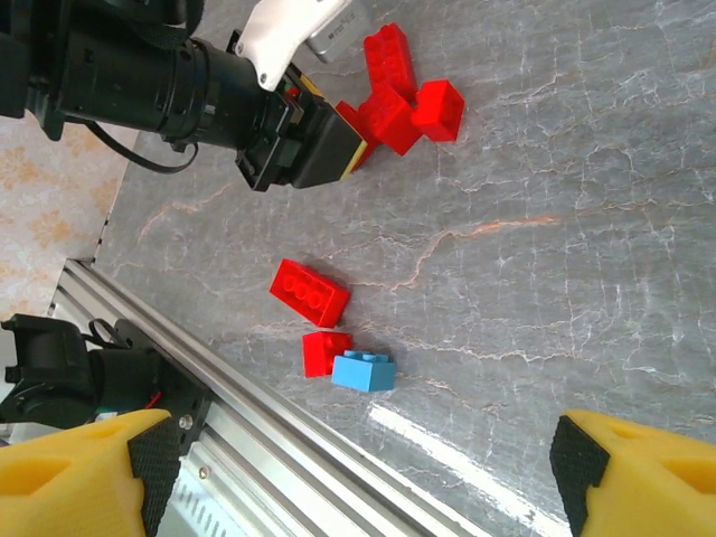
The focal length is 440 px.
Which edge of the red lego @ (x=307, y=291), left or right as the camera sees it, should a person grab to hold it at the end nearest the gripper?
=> Right
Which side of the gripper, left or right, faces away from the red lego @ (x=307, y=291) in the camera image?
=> Right
